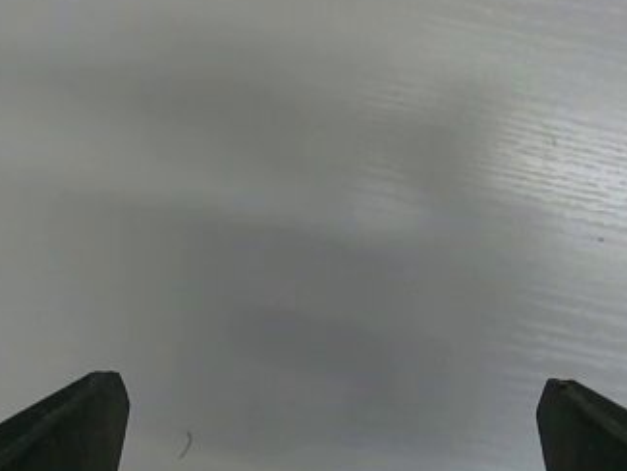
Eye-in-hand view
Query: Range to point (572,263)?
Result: It's about 24.6 centimetres away.
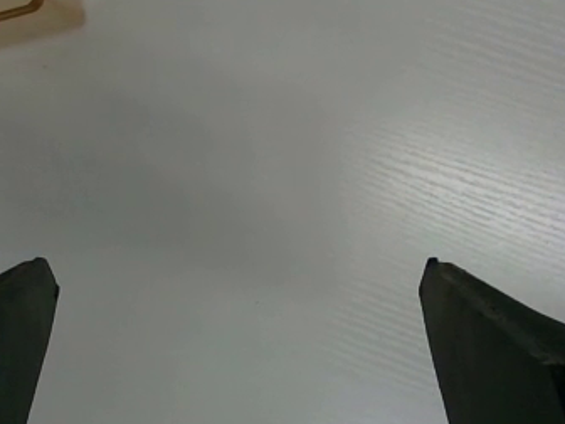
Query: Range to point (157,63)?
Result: It's about 30.4 centimetres away.
